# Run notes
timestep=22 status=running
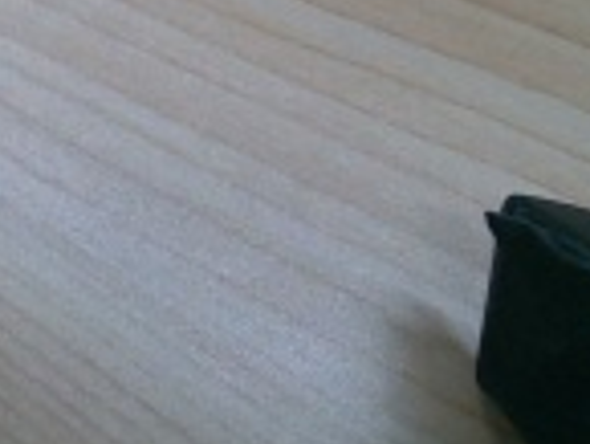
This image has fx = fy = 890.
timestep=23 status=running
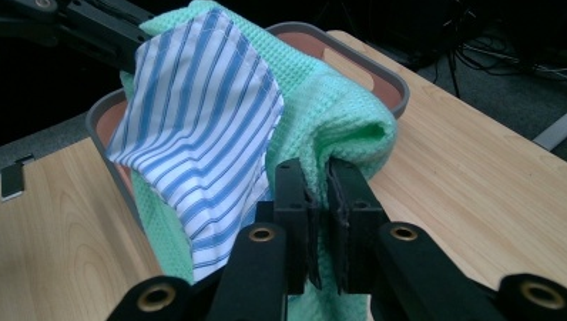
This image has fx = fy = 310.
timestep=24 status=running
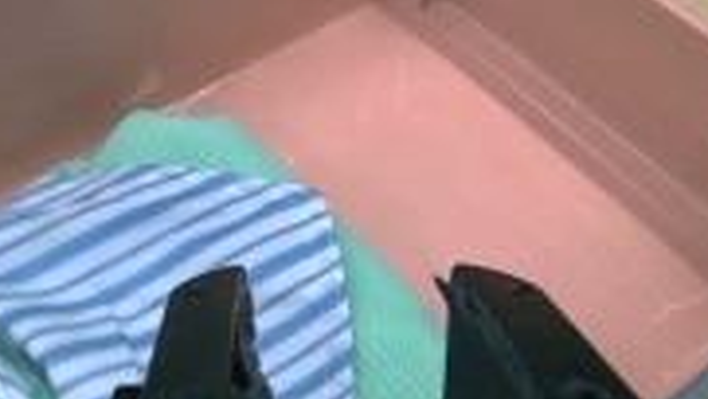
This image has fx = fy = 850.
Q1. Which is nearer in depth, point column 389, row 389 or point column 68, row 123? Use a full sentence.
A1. Of point column 389, row 389 and point column 68, row 123, the shallower in depth is point column 389, row 389.

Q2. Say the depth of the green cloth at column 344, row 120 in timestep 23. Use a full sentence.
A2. From where the picture was taken, the green cloth at column 344, row 120 in timestep 23 is about 9.6 cm away.

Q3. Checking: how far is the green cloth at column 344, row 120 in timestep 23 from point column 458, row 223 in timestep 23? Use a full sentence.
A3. As the crow flies, the green cloth at column 344, row 120 in timestep 23 to point column 458, row 223 in timestep 23 is 27.0 cm.

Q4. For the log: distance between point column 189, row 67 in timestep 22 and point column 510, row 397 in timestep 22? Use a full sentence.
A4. The distance separating point column 189, row 67 in timestep 22 and point column 510, row 397 in timestep 22 is roughly 5.8 cm.

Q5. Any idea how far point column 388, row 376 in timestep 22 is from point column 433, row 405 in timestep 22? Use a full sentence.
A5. From point column 388, row 376 in timestep 22 to point column 433, row 405 in timestep 22 it is 0.6 cm.

